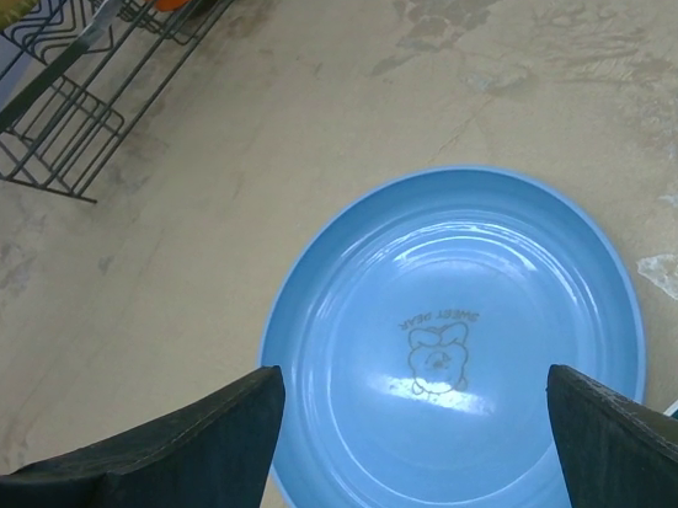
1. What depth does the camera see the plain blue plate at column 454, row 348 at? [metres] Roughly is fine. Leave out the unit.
0.27
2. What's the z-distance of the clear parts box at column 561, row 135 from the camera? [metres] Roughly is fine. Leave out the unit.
Clear parts box not found
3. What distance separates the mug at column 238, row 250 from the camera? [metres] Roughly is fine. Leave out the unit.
Not visible
